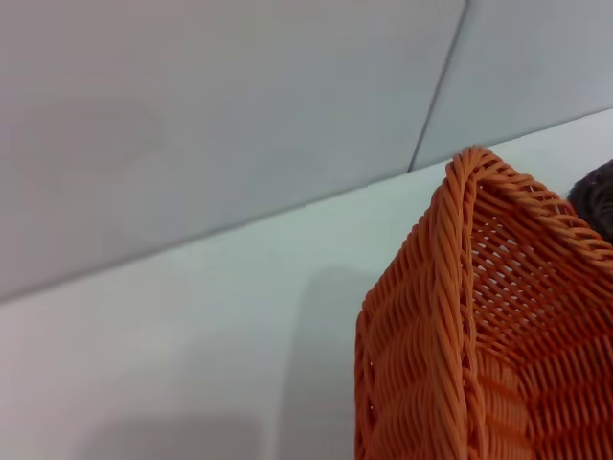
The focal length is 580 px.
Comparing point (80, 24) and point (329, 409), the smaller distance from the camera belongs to point (80, 24).
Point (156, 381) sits 382 mm from the camera.
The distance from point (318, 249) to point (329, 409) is 135 mm.
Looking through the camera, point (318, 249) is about 470 mm away.
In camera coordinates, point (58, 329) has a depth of 399 mm.
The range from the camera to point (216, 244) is 462 mm.
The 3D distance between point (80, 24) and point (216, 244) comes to 210 mm.
